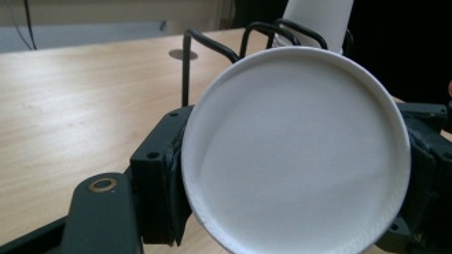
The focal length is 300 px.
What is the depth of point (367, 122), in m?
0.083
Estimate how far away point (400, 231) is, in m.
0.126
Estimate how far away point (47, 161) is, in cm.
25.9
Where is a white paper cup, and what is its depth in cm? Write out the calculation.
Pixel: (294, 155)
Edge pixels: (215, 79), (375, 239)
Size in the image = sqrt((375 - 215)^2 + (239 - 79)^2) = 226 px
Physical size: about 6.0 cm
Depth = focal length * physical size / size in the image = 300 * 6.0 / 226 = 8.0 cm
